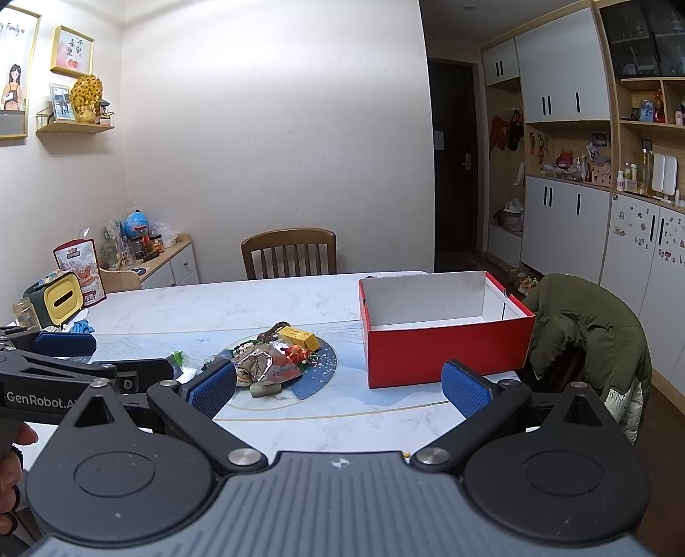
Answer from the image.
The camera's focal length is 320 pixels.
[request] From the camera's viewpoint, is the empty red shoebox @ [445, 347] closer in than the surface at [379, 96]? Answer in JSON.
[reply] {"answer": true}
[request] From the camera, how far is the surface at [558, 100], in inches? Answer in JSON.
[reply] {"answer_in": 64.8}
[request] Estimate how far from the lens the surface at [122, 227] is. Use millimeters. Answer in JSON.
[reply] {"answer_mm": 1324}
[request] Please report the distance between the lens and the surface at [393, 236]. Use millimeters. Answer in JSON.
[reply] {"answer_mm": 1651}
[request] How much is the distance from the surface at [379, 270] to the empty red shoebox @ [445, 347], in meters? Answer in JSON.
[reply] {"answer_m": 1.265}
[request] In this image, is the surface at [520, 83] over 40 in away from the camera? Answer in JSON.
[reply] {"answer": true}
